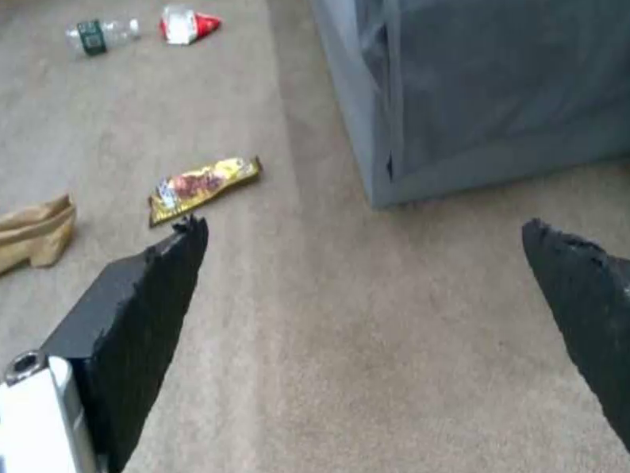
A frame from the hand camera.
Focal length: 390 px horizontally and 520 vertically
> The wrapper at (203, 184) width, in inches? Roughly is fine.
3 in
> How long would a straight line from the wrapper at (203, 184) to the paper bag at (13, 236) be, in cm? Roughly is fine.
29 cm
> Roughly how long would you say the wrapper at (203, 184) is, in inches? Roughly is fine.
8 in
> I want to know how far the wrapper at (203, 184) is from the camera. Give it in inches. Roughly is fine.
27 in
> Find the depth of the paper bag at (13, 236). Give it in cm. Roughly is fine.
61 cm
